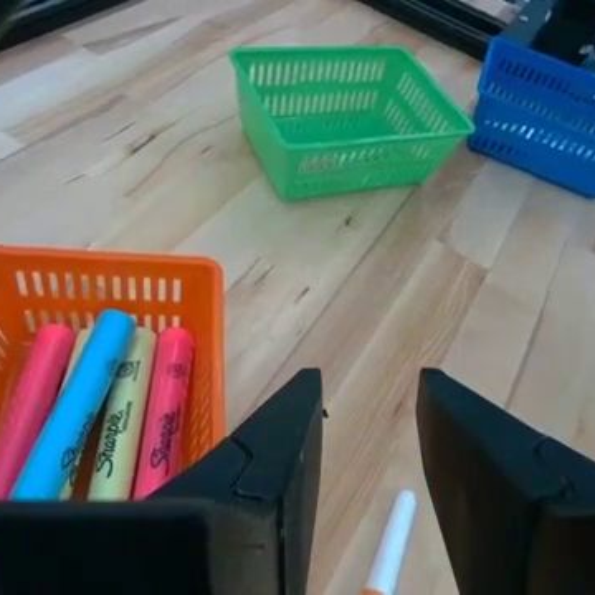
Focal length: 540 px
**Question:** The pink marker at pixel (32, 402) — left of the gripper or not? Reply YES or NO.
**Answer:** YES

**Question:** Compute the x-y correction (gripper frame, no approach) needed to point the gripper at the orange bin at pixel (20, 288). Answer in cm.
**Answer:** 15.2 left, 2.3 down

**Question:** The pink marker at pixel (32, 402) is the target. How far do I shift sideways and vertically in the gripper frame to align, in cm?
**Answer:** 14.0 left, 6.7 down

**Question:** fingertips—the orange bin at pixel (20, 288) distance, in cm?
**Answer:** 20.8

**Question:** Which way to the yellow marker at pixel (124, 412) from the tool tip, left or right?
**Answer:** left

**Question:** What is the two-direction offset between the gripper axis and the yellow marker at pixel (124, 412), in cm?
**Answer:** 10.1 left, 7.4 down

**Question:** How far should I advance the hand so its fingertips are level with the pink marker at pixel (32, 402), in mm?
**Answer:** 110

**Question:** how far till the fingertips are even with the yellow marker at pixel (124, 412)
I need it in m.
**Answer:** 0.113

